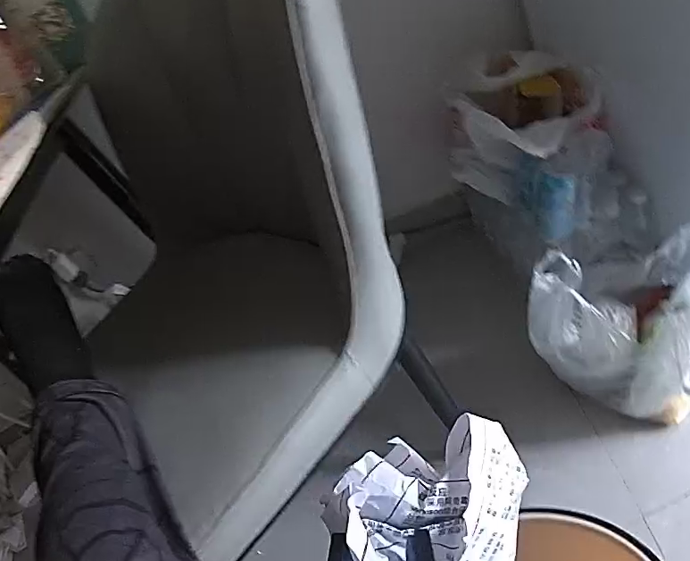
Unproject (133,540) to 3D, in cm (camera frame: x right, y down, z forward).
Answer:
(-16.2, 18.6, 35.6)

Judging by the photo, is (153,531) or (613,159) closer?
(153,531)

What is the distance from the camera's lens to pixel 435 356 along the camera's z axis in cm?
100.1

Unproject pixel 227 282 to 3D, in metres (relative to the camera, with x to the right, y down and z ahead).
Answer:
(-0.142, 0.000, 0.658)

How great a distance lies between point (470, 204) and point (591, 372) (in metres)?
0.506

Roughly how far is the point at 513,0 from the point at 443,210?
0.503 m

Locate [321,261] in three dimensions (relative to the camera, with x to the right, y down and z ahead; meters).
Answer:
(-0.026, -0.022, 0.616)

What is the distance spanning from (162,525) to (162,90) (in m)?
0.505

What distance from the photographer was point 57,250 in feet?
3.640

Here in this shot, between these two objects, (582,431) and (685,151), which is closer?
(685,151)

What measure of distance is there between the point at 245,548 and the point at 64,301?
374mm

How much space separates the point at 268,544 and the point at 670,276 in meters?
0.773

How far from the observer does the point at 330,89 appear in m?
0.383

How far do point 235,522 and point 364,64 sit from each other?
847 millimetres

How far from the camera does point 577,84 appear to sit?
880 mm

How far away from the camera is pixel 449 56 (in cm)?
100.5

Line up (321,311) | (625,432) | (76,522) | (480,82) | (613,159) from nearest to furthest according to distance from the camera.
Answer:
(76,522), (321,311), (625,432), (613,159), (480,82)

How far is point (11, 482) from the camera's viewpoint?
3.939 feet

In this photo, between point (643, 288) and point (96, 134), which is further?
point (96, 134)

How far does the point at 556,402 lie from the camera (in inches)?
33.31

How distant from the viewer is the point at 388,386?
3.201 feet

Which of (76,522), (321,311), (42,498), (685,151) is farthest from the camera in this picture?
(685,151)

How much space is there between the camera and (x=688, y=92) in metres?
0.624
